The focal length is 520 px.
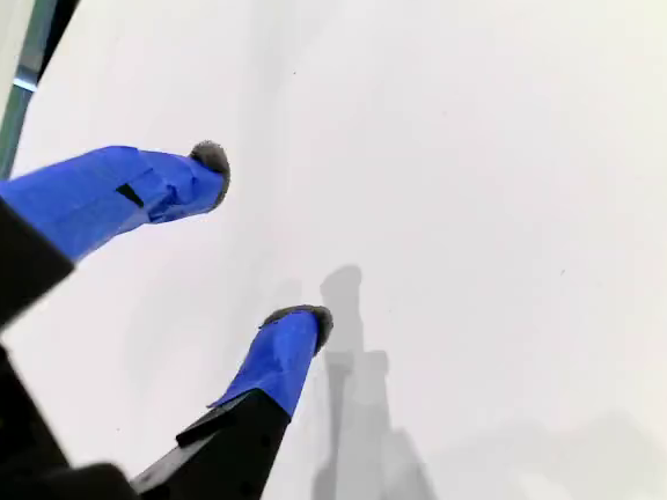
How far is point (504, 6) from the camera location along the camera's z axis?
158mm

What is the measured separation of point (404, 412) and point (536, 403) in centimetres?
4.2

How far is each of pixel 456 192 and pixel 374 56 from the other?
0.070m

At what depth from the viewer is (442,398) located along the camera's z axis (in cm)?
14.8

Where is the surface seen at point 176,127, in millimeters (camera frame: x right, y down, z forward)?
(-93, -72, 316)

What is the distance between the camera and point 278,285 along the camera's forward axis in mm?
211

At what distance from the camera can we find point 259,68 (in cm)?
26.1

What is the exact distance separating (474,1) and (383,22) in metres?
0.040

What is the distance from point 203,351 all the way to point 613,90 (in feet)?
0.631

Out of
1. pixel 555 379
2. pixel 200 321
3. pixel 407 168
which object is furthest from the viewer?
pixel 200 321

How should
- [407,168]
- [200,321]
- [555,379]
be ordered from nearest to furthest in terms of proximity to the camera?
[555,379], [407,168], [200,321]

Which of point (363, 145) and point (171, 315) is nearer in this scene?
point (363, 145)

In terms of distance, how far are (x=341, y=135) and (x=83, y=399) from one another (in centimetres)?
24.5

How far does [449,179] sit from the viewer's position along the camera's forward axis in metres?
0.161

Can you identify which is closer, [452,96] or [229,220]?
[452,96]

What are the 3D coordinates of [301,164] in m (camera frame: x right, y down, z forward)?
(-0.013, -0.035, 0.216)

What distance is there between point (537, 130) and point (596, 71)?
2.0cm

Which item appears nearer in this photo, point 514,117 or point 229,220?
point 514,117

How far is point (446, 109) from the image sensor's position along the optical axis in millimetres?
166

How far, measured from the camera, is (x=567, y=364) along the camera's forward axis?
0.411ft

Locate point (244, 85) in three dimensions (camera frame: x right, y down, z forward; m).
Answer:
(-0.045, -0.083, 0.269)

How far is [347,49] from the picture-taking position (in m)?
0.209

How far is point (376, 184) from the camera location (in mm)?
182
